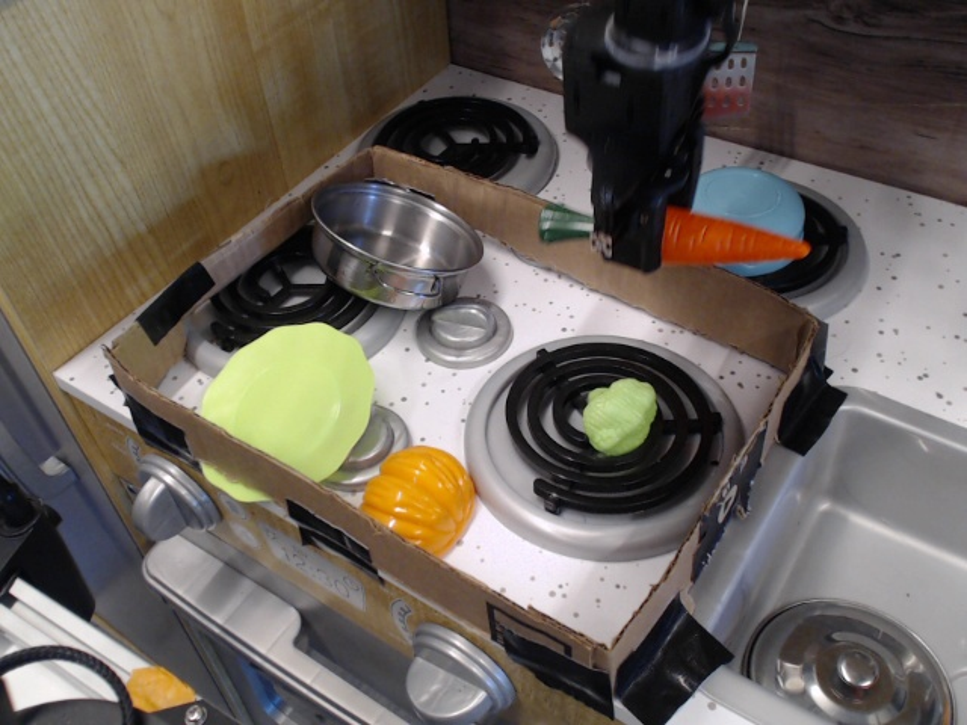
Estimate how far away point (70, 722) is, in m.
0.270
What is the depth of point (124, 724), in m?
0.268
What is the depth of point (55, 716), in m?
0.271
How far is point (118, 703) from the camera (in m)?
0.273
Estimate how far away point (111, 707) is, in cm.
27.2
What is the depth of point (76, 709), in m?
0.273
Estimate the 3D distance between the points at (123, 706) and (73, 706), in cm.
1.5
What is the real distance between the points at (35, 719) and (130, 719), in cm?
2.9
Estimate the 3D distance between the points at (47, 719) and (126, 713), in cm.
2.3
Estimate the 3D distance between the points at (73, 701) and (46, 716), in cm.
0.8
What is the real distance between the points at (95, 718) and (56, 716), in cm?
1.2
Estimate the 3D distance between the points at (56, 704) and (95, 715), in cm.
1.4
